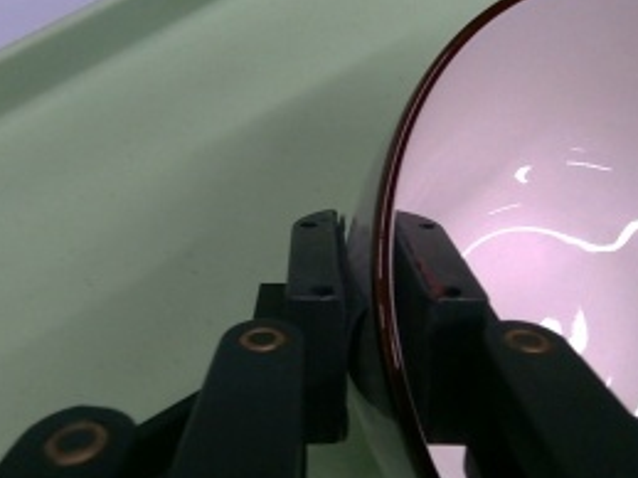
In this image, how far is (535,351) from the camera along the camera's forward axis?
0.239 ft

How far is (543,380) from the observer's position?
0.067 m

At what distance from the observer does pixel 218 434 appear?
0.190 ft

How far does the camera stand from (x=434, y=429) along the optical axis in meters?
0.082

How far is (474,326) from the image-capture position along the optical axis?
0.079 metres

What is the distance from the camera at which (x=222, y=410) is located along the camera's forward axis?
6.1 cm
